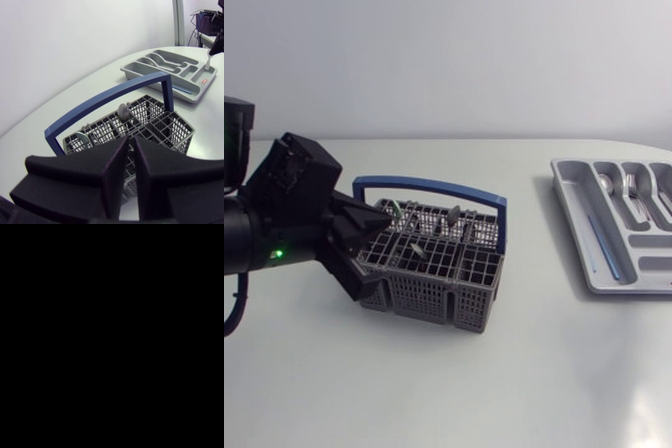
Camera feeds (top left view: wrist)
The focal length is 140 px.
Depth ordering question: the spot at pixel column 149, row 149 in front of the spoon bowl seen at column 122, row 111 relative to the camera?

Yes.

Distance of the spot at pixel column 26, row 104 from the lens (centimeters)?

Around 60.4 cm.

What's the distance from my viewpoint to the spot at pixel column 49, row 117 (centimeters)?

Around 55.7 cm.

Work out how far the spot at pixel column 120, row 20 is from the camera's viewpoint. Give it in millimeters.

Around 739 mm.

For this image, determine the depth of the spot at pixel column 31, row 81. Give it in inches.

Around 23.0 in.

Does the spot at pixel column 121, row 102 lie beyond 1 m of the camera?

No.

